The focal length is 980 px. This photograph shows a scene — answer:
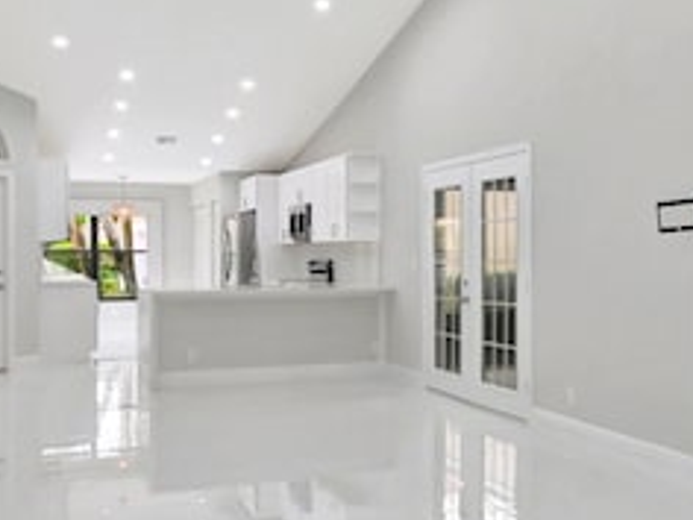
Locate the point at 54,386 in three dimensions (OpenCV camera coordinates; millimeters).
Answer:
(-2574, 1115, 8865)

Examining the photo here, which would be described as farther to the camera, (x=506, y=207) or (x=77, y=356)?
(x=77, y=356)

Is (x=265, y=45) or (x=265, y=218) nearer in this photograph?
(x=265, y=45)

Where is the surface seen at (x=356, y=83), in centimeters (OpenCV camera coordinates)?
(12, -184, 1014)

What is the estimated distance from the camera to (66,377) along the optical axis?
9.49m

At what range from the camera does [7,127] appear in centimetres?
1019

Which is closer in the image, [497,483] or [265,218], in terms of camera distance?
[497,483]

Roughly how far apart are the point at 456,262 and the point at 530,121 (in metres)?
1.60

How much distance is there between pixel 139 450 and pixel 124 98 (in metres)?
5.74

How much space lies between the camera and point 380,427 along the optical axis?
6.72m

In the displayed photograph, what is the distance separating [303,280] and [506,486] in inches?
286

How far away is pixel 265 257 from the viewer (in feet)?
41.5

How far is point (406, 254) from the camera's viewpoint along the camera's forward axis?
9030 mm

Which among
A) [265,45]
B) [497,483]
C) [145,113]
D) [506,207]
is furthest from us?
[145,113]

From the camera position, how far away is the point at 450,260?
8153 millimetres

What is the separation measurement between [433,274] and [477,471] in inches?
129

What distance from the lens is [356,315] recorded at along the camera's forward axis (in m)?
9.46

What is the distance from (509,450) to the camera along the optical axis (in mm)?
5900

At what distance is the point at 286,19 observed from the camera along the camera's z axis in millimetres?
8675

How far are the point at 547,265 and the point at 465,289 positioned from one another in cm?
124

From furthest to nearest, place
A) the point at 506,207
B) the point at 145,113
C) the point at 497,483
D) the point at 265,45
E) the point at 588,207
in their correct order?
the point at 145,113 > the point at 265,45 > the point at 506,207 > the point at 588,207 > the point at 497,483

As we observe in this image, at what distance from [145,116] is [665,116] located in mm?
7372

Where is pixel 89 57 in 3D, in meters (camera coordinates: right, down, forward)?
(-2.45, -1.95, 9.49)
